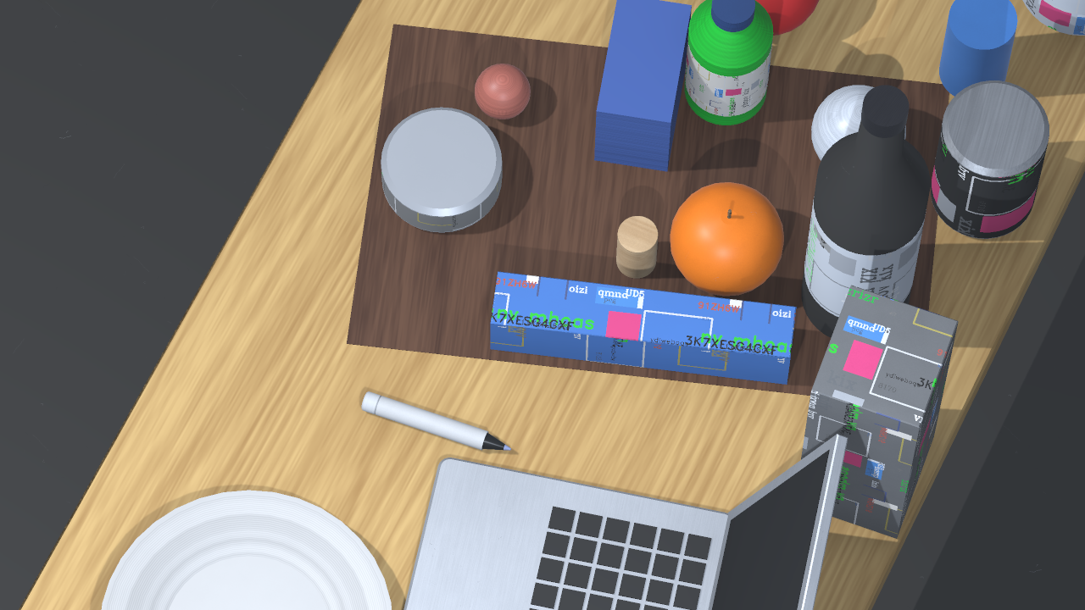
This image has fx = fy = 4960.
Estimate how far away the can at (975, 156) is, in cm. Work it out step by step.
True size ≈ 7.3 cm
Edges: (937, 149), (1041, 170)
Apparent size = √((1041 − 937)² + (170 − 149)²) = 106 px
Distance from the camera = focal length × true size / apparent size = 4960 × 7.3 / 106 = 341.6 cm
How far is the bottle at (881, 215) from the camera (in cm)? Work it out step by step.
True size ≈ 7.5 cm
Edges: (812, 203), (923, 223)
Apparent size = √((923 − 812)² + (223 − 203)²) = 113 px
Distance from the camera = focal length × true size / apparent size = 4960 × 7.5 / 113 = 329.2 cm
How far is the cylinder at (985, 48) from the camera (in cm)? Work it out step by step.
True size ≈ 4.7 cm
Edges: (944, 41), (1010, 53)
Apparent size = √((1010 − 944)² + (53 − 41)²) = 67 px
Distance from the camera = focal length × true size / apparent size = 4960 × 4.7 / 67 = 347.9 cm
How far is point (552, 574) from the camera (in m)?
3.382
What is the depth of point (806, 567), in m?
3.206
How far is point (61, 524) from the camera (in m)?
4.413
